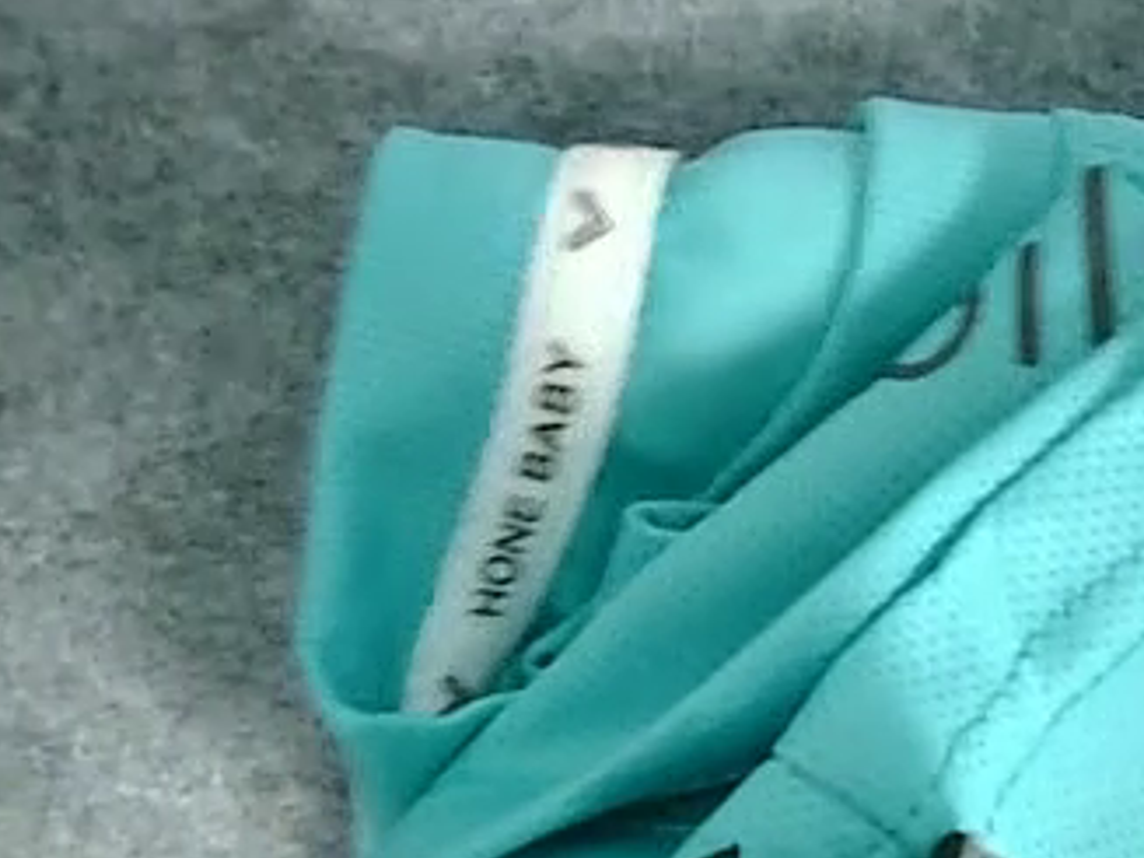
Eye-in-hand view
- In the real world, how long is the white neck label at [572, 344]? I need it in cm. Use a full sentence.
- The longest measurement of the white neck label at [572, 344] is around 5.2 centimeters.
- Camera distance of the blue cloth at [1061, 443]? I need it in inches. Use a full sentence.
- The blue cloth at [1061, 443] sits 5.0 inches from the camera.
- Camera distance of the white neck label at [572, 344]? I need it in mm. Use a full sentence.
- The distance between the lens and the white neck label at [572, 344] is 135 millimeters.
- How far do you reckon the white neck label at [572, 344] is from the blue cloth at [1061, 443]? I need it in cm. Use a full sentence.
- The real-world distance between the white neck label at [572, 344] and the blue cloth at [1061, 443] is approximately 4.2 centimeters.
